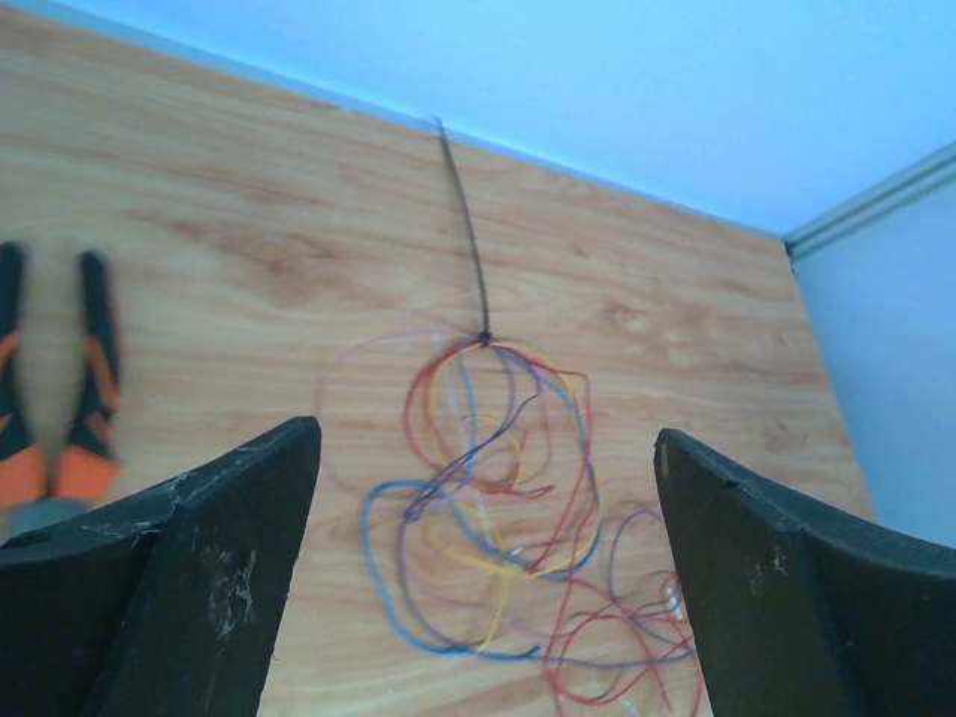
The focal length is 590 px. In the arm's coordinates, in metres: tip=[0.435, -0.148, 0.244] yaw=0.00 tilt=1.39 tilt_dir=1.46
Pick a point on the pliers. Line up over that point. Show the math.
Pliers: pixel (38, 501)
Going straight down, the gripper lands at: (283, 557)
Error right in the image: about -0.117 m
Error up in the image: about 0.009 m
Image right, in the arm's axes = (cos(yaw), sin(yaw)) = (cos(0.00), sin(0.00)) = (1.000, 0.000)
Image up, in the arm's axes = (-sin(yaw), cos(yaw)) = (0.000, 1.000)
Move = error right * image right + error up * image up = -0.117 * (1.000, 0.000) + 0.009 * (0.000, 1.000) = (-0.117, 0.009) m
New position = tip + move = (0.435, -0.148) + (-0.117, 0.009) = (0.318, -0.139) m
Distance to move = sqrt((-0.117)^2 + 0.009^2) = 0.117 m
Already lined up (within 0.02 m)? 0.117 >= 0.02, so no
